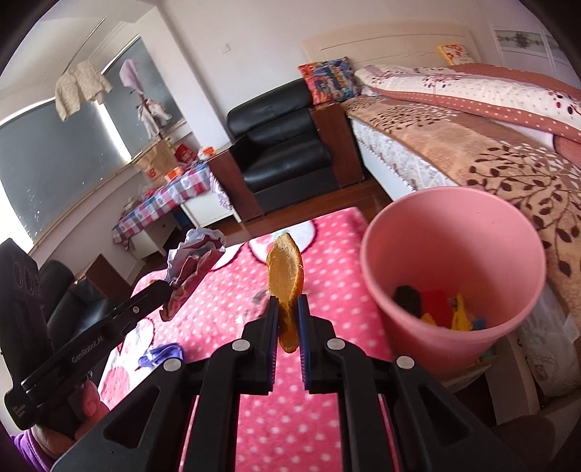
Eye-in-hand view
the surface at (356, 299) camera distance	0.222 metres
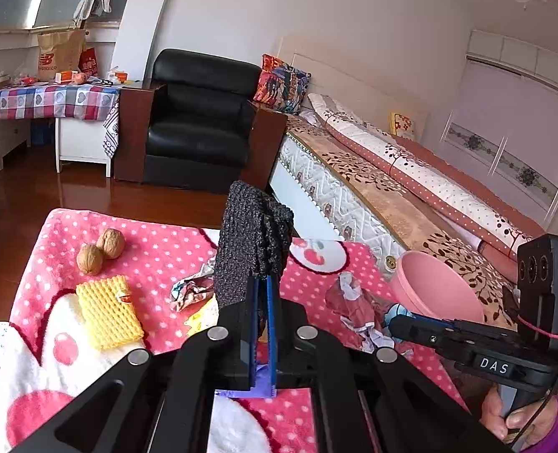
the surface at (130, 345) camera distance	0.187 metres
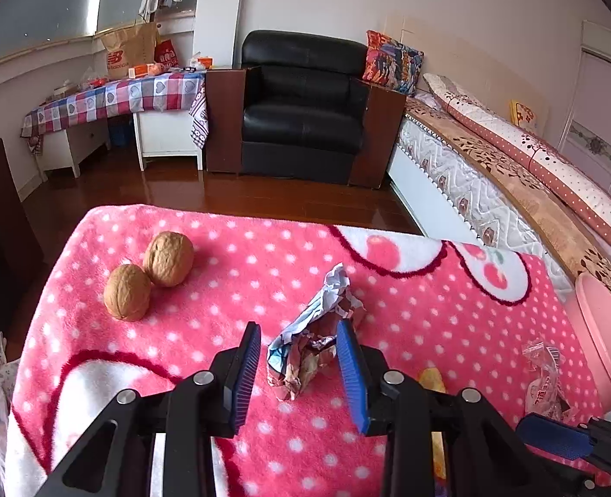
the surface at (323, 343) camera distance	0.134 metres
